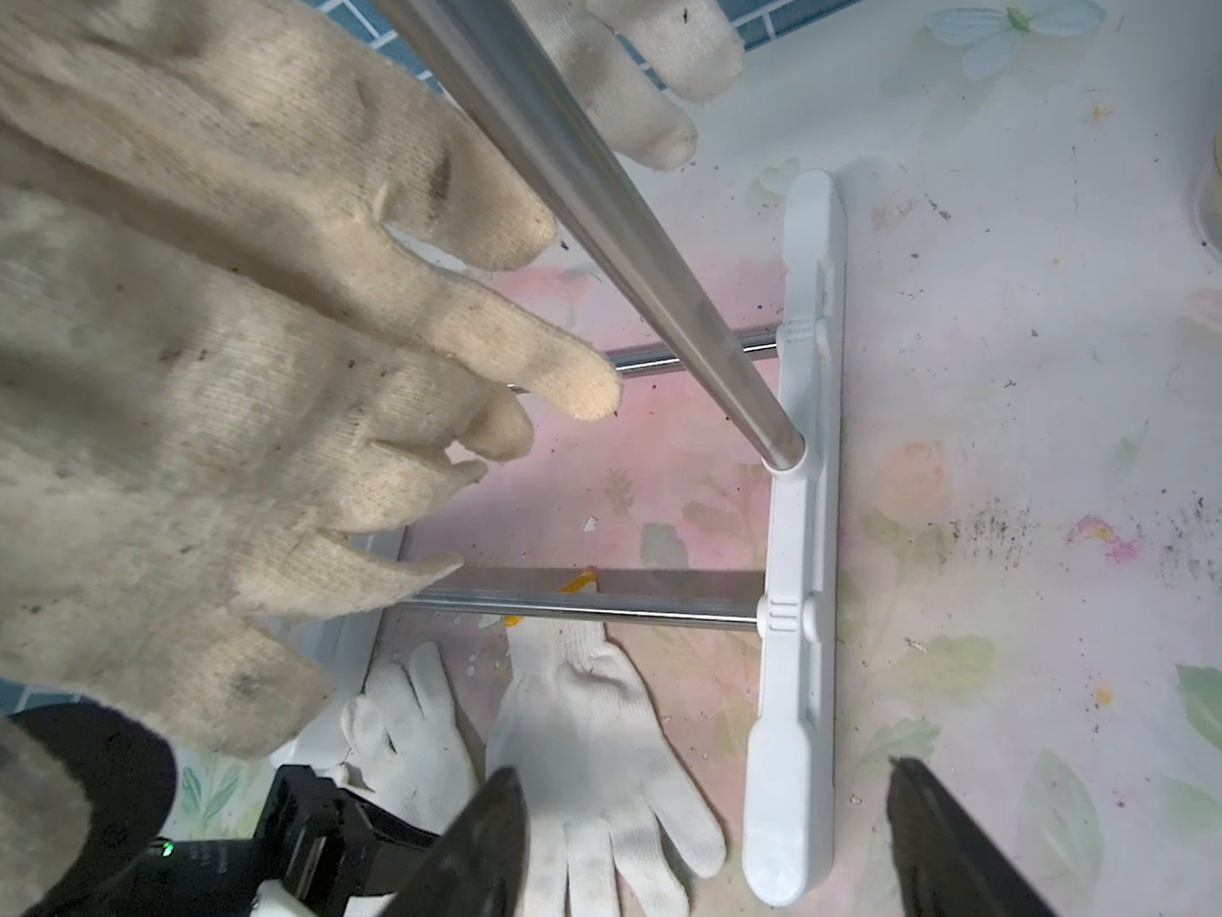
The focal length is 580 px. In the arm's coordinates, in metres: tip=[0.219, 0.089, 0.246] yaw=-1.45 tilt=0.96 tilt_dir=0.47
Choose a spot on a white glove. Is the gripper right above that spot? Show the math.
White glove: pixel (605, 782)
Spot straight below the gripper: (902, 753)
Gap right in the picture ≈ -0.166 m
Gap up in the picture ≈ -0.018 m
Picture right, in the arm's axes = (cos(yaw), sin(yaw)) = (cos(-1.45), sin(-1.45)) = (0.121, -0.993)
Picture up, in the arm's axes = (-sin(yaw), cos(yaw)) = (0.993, 0.121)
Move = gap right × picture right + gap up × picture up = -0.166 × (0.121, -0.993) + (-0.018) × (0.993, 0.121) = (-0.038, 0.163) m
New position = tip + move = (0.219, 0.089) + (-0.038, 0.163) = (0.181, 0.252) m
Length of the move = √((-0.038)² + 0.163²) = 0.167 m
Lined up (within 0.02 m)? 0.167 ≥ 0.02, so no
